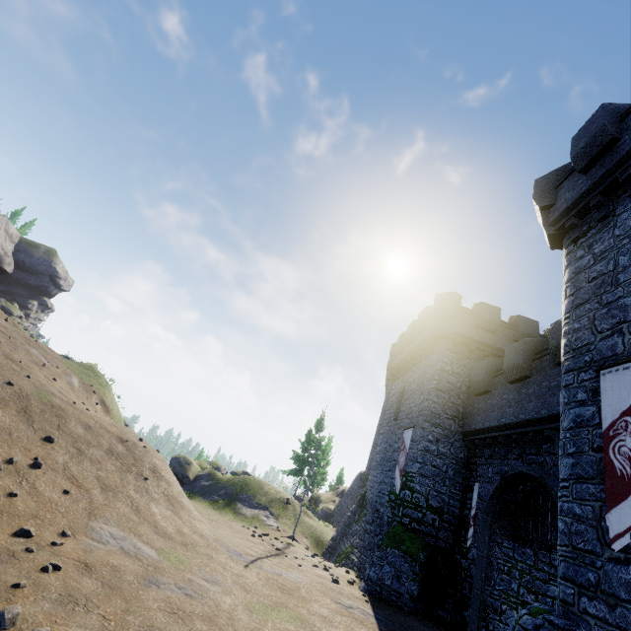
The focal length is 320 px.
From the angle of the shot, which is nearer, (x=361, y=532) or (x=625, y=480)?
(x=625, y=480)

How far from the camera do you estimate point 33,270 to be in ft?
223

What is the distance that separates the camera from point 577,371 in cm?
868

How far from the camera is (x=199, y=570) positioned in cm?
917

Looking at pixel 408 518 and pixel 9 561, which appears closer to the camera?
pixel 9 561

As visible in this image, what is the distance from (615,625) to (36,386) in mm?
20140

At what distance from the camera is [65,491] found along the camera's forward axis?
9328mm

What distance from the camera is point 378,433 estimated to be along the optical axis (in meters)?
46.1

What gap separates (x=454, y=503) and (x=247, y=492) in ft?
56.4

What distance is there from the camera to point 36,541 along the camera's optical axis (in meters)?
6.98

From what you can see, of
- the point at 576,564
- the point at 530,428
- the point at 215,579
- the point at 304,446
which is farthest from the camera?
the point at 304,446

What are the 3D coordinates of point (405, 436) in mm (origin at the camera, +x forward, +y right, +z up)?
(20188, 5772, -7728)

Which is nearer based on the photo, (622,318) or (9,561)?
(9,561)

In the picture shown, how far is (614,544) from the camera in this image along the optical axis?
611 cm

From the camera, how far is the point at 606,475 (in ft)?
22.1

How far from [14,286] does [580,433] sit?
93376 mm

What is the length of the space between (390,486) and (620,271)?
16.7 meters

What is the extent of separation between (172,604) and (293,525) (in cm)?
1956

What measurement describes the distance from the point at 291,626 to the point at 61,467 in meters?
8.49

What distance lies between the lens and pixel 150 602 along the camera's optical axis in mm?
6543

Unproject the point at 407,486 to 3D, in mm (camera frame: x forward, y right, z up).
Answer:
(17156, 5013, -9302)

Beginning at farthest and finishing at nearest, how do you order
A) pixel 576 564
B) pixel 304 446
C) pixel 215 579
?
1. pixel 304 446
2. pixel 215 579
3. pixel 576 564

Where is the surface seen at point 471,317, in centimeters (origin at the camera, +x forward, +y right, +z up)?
(2105, 1042, -16)
